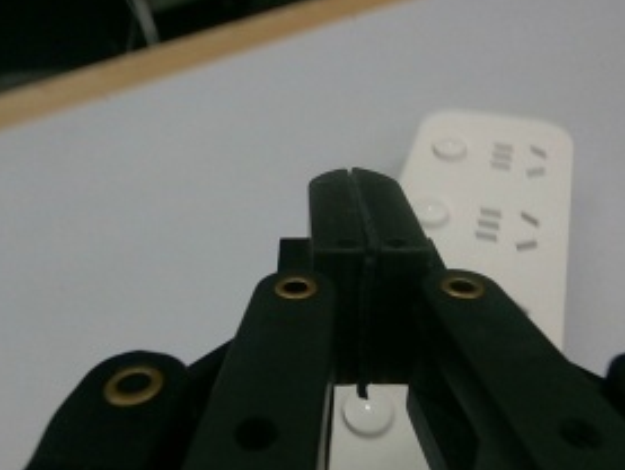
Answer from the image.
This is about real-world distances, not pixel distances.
Q1. What's the as-the-crow-flies distance from the spot at pixel [377, 276] to the spot at pixel [10, 468]? Reply in plain English.
A1. They're about 17.0 centimeters apart.

Q2. What's the camera's distance to the spot at pixel [10, 468]? Reply in plain English.
A2. Roughly 17.6 centimeters.

Q3. At what distance from the camera does the spot at pixel [312, 129] appear? Reply in plain English.
A3. The depth is 30.2 centimeters.

